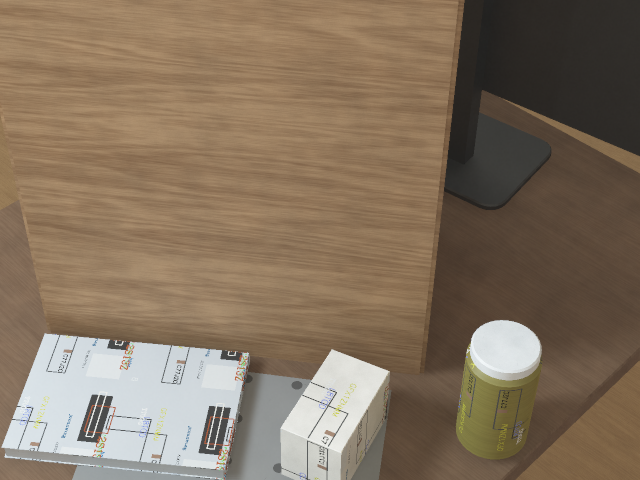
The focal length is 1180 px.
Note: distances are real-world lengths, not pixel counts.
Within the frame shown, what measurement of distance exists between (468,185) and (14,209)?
0.60 meters

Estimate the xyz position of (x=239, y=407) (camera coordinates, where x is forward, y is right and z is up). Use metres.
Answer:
(1.315, -0.089, -0.186)

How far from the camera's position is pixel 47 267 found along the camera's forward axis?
4.325 feet

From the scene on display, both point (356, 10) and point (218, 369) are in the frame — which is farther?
point (218, 369)

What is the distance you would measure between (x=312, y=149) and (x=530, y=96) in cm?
46.2

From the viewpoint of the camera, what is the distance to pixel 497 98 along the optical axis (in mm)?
1737

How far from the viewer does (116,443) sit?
1.26 metres

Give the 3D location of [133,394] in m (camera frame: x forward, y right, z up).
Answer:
(1.305, -0.205, -0.170)

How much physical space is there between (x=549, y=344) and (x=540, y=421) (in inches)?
4.57

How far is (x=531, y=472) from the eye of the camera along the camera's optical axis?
2.38 meters

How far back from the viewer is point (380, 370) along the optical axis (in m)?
1.25

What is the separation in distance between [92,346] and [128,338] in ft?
0.15

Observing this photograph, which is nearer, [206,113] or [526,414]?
[206,113]

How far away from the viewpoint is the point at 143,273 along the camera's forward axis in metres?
1.30

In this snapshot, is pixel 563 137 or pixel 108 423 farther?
pixel 563 137

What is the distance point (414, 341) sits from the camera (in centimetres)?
131.6

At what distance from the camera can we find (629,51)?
1.38 meters
